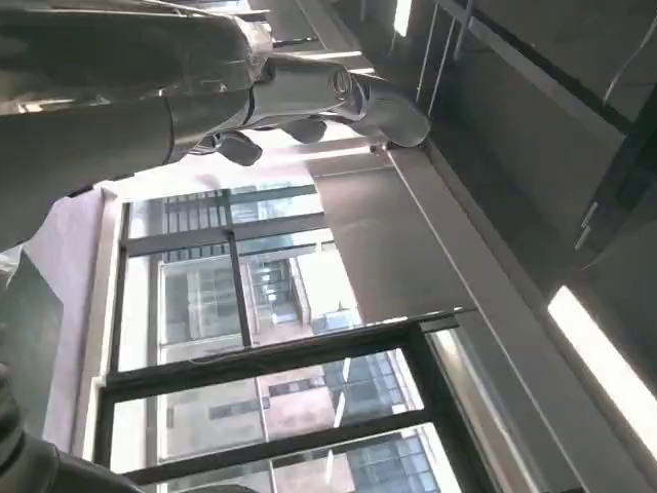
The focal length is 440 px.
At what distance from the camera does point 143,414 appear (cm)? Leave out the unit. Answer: 271.0
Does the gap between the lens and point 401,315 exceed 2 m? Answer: Yes
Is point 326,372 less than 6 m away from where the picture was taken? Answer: Yes
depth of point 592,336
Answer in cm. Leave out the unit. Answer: 182.0
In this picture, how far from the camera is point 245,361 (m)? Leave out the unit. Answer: 2.864
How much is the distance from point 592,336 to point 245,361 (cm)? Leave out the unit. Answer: 196.3
